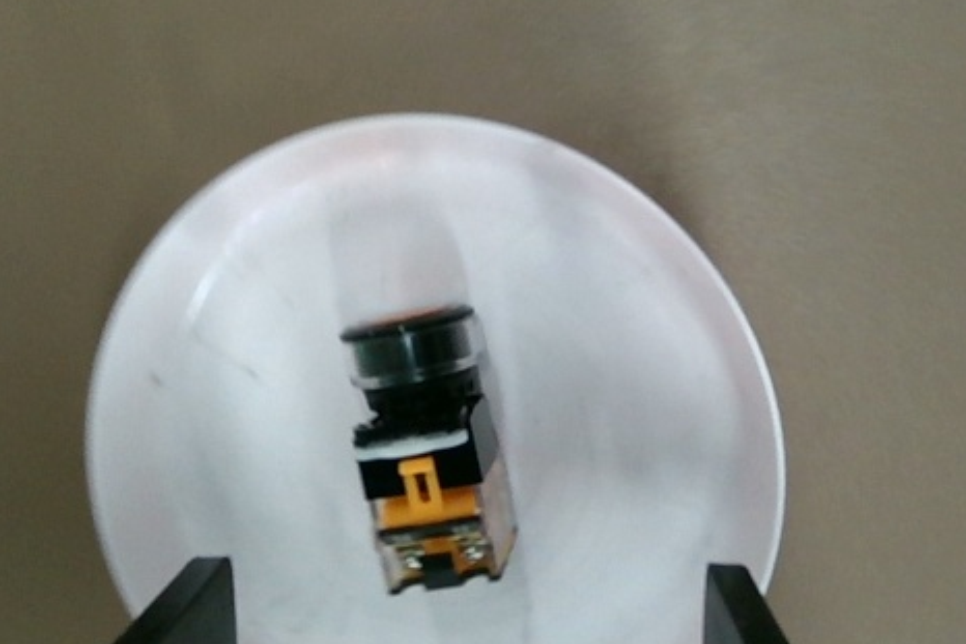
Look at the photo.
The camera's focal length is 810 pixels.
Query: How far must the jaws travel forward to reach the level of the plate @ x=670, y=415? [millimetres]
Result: About 50 mm
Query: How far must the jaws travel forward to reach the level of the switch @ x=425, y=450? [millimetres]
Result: About 27 mm
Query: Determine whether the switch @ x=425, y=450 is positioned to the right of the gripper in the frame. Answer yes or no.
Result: No
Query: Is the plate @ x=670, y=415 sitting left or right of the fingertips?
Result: Right
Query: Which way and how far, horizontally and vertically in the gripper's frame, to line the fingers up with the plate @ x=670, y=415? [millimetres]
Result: 48 mm right / 21 mm up
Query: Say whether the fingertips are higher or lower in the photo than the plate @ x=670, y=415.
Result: Lower
